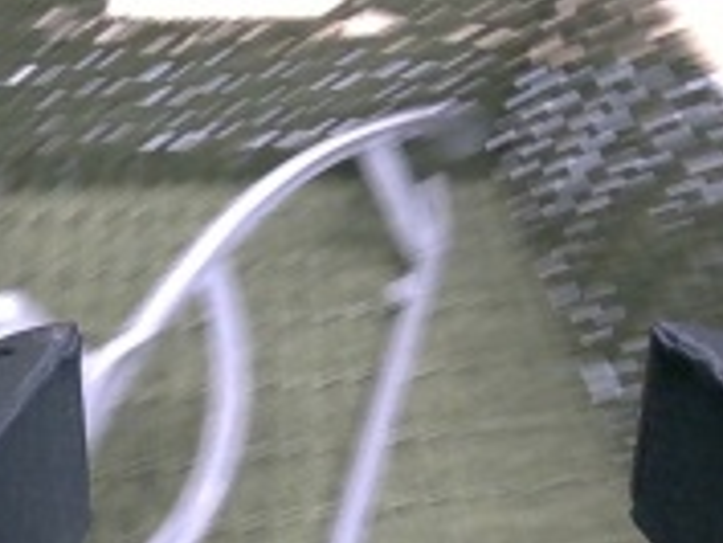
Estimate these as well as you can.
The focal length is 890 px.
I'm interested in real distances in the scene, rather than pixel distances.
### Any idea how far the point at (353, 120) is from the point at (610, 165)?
105 mm

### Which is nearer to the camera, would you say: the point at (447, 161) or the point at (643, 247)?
the point at (643, 247)

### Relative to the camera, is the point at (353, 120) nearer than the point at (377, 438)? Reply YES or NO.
NO

